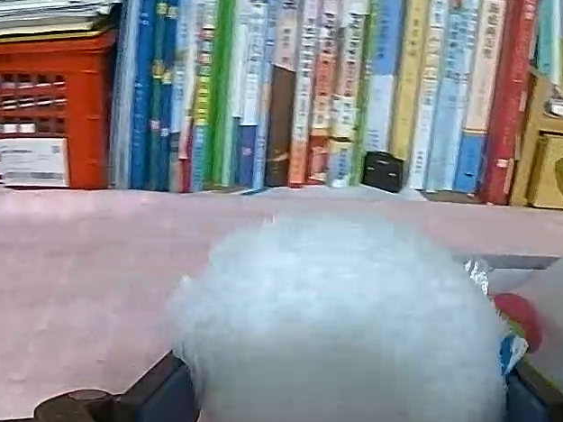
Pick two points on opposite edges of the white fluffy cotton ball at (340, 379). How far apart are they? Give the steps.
Real size ~ 6.2 cm
Edges: (194, 376), (504, 384)
Size in pixels = sqrt((504 - 194)**2 + (384 - 376)**2) = 310 px
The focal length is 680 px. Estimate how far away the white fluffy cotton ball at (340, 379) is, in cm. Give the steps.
Depth = focal length * real size / size in pixels = 680 * 6.2 / 310 = 13.6 cm
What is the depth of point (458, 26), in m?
0.581
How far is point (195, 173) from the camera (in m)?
0.577
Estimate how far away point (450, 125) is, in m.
0.620
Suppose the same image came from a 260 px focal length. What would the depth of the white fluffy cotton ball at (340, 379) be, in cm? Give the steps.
Depth = focal length * real size / size in pixels = 260 * 6.2 / 310 = 5.2 cm
